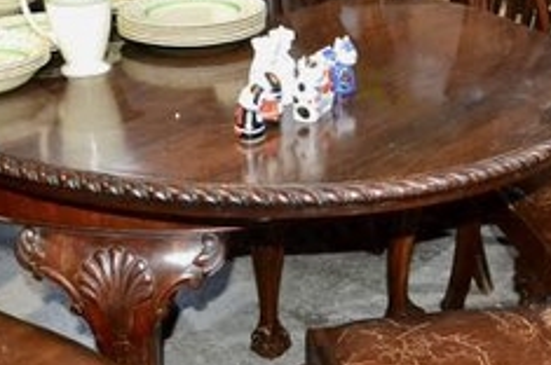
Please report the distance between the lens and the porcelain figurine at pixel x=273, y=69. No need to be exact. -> 1.9 m
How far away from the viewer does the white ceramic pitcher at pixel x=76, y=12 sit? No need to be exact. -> 1.9 m
